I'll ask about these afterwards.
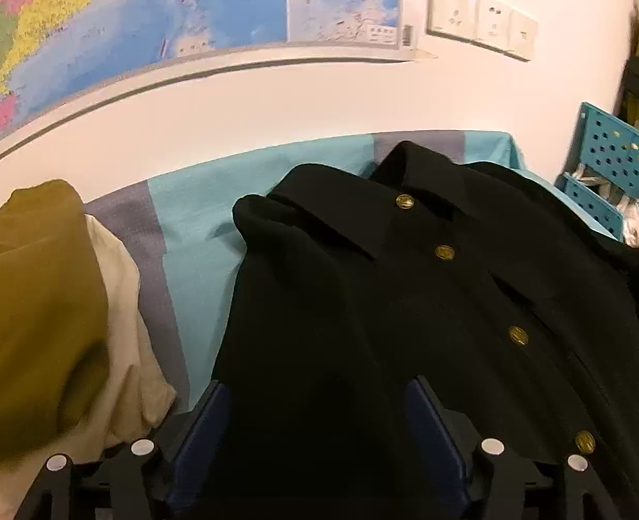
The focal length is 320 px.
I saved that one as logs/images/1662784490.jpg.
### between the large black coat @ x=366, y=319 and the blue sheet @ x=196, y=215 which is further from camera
the blue sheet

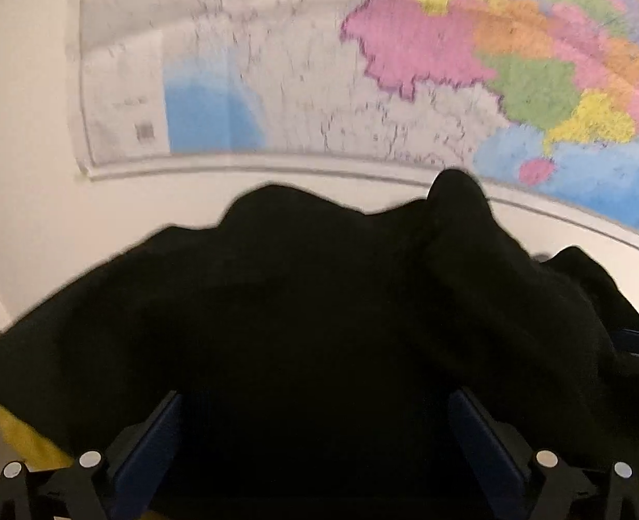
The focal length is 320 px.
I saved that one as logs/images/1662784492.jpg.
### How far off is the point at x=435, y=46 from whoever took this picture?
20.9 cm

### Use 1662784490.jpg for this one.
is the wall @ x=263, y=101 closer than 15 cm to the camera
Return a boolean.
false

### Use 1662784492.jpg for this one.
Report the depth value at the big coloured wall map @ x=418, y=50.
21.5 cm

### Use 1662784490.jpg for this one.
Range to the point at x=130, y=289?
18.5 cm

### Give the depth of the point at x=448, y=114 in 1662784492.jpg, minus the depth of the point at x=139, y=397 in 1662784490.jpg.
10.3 cm

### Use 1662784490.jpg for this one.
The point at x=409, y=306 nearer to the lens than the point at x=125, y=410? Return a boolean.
false

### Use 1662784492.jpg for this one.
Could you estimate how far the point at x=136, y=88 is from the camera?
27.1 cm

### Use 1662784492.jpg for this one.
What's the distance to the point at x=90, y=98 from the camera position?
28.0 cm

